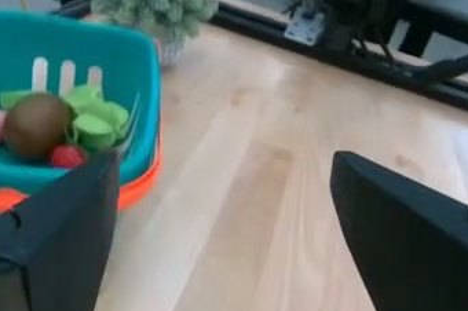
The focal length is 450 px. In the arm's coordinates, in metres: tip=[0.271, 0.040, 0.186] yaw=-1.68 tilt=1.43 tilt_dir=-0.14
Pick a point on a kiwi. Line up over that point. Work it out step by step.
Kiwi: pixel (40, 116)
Going straight down, the gripper lands: below the image
Gap right in the image ≈ -0.106 m
Gap up in the image ≈ 0.226 m
Image right, in the arm's axes = (cos(yaw), sin(yaw)) = (cos(-1.68), sin(-1.68)) = (-0.109, -0.994)
Image up, in the arm's axes = (-sin(yaw), cos(yaw)) = (0.994, -0.109)
Move = gap right * image right + gap up * image up = -0.106 * (-0.109, -0.994) + 0.226 * (0.994, -0.109) = (0.236, 0.081) m
New position = tip + move = (0.271, 0.040) + (0.236, 0.081) = (0.507, 0.121) m
Distance to move = sqrt(0.236^2 + 0.081^2) = 0.250 m
Already lined up (within 0.02 m)? 0.250 >= 0.02, so no
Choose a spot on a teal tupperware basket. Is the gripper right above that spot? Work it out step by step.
Teal tupperware basket: pixel (13, 50)
Going straight down, the gripper lands: below the image
Gap right in the image ≈ -0.155 m
Gap up in the image ≈ 0.302 m
Image right, in the arm's axes = (cos(yaw), sin(yaw)) = (cos(-1.68), sin(-1.68)) = (-0.109, -0.994)
Image up, in the arm's axes = (-sin(yaw), cos(yaw)) = (0.994, -0.109)
Move = gap right * image right + gap up * image up = -0.155 * (-0.109, -0.994) + 0.302 * (0.994, -0.109) = (0.317, 0.121) m
New position = tip + move = (0.271, 0.040) + (0.317, 0.121) = (0.588, 0.161) m
Distance to move = sqrt(0.317^2 + 0.121^2) = 0.339 m
Lined up (within 0.02 m)? 0.339 >= 0.02, so no
